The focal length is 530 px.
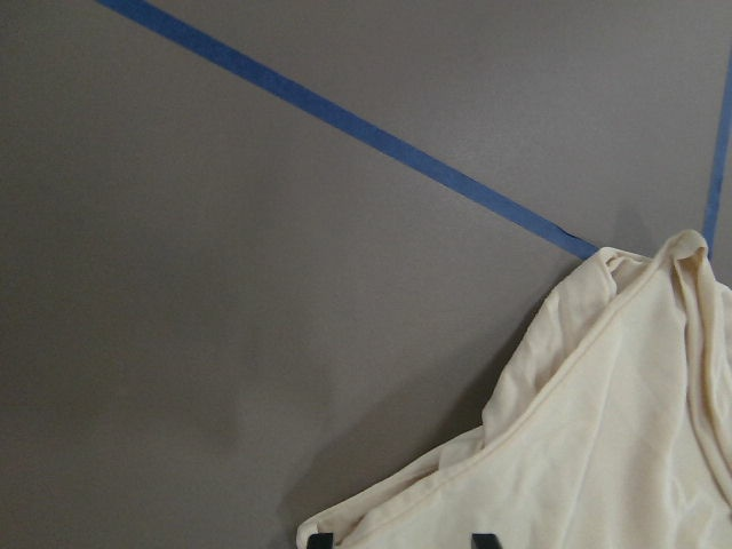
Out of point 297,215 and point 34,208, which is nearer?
point 34,208

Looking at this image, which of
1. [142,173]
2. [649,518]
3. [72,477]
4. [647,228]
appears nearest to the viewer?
[72,477]

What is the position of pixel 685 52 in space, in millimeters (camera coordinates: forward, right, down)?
(319, 192, -136)

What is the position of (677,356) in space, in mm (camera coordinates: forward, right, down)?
(273, 160, 41)

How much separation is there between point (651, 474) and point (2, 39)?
1.106 feet

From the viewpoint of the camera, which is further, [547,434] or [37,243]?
[547,434]

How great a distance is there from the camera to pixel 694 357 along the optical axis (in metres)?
0.281

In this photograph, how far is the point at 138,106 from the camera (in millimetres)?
205

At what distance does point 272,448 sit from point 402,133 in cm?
14.7

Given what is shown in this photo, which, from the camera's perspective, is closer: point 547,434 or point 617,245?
point 547,434

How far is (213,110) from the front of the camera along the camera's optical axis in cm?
21.4

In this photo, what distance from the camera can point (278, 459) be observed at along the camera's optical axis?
0.683ft

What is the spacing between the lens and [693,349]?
281mm

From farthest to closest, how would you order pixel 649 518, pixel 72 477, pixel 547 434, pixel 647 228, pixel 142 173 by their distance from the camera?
1. pixel 647 228
2. pixel 649 518
3. pixel 547 434
4. pixel 142 173
5. pixel 72 477

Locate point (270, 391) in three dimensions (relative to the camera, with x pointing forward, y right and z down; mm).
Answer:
(210, -38, 45)

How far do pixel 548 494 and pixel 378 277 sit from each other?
4.77 inches

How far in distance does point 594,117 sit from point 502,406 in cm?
16.3

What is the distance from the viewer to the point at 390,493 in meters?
0.216

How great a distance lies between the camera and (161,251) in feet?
0.665

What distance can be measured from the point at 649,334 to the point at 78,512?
0.864 feet

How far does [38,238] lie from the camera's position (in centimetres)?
18.8

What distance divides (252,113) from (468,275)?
119mm

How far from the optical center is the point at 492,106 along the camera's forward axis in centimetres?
26.1
